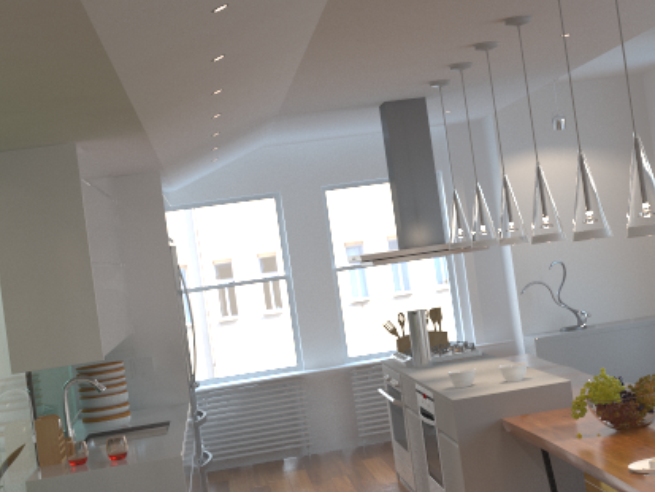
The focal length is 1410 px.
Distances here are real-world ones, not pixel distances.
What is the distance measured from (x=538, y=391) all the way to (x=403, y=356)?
2.33 meters

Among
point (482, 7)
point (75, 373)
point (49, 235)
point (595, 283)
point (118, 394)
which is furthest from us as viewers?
point (595, 283)

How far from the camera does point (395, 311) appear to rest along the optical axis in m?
11.8

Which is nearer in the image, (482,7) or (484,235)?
(482,7)

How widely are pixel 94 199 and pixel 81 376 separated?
1.08 meters

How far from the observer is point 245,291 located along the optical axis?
11.7 m

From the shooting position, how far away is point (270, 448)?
38.1 feet

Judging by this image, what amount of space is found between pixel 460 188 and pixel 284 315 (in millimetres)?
1788

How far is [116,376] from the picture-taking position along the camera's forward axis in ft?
27.0

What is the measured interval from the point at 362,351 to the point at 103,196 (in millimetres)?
4358

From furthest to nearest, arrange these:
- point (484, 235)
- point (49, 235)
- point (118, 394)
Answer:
1. point (118, 394)
2. point (484, 235)
3. point (49, 235)

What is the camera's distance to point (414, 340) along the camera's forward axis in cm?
870

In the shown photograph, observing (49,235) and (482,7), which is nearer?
(482,7)

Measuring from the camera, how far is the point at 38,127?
5.70 metres

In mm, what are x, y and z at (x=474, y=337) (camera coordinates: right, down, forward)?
(1225, 758, 11669)

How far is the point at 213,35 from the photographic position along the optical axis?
4626mm

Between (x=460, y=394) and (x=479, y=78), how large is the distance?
2.23 meters

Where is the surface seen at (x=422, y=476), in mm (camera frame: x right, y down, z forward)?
(565, 1360, 8355)

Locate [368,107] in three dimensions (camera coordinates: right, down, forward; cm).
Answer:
(27, -91, 927)

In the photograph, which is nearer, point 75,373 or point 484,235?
point 484,235

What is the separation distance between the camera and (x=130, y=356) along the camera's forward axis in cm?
896

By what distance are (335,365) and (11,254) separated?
5.49 m

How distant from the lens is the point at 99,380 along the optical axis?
8166 mm
